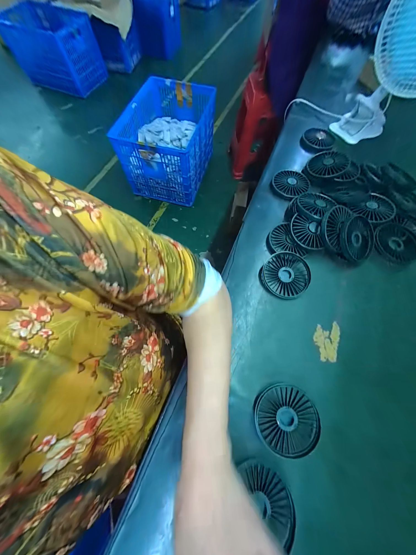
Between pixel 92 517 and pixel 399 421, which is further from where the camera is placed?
pixel 399 421

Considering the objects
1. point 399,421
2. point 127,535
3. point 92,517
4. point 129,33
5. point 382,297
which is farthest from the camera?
point 129,33

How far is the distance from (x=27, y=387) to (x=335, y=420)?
35.8 cm

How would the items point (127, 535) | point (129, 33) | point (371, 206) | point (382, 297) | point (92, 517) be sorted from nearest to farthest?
point (92, 517) < point (127, 535) < point (382, 297) < point (371, 206) < point (129, 33)

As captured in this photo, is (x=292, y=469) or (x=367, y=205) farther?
(x=367, y=205)

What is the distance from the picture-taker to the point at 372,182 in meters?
0.425

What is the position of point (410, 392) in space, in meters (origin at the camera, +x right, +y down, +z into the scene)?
(0.302, 0.171, 0.271)

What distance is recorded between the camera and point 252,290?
13.55 inches

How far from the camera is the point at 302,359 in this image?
29.9 centimetres

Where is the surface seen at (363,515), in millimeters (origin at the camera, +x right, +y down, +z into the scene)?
(196, 299, 229)

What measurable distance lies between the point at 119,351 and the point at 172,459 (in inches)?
7.52

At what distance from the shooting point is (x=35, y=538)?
144 millimetres

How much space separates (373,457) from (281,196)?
0.467m

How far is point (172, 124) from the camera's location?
1.165 metres

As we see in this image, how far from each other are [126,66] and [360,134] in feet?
6.085

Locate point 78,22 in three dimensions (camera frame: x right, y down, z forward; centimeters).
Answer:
(-78.9, -155.5, 110.9)

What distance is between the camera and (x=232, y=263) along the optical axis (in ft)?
1.192

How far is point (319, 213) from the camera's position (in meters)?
0.354

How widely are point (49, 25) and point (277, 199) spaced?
1.920 meters

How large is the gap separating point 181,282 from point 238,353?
0.167 metres

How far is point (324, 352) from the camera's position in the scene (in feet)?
0.989

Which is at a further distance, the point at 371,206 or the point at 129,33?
the point at 129,33

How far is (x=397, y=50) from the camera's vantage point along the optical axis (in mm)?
381
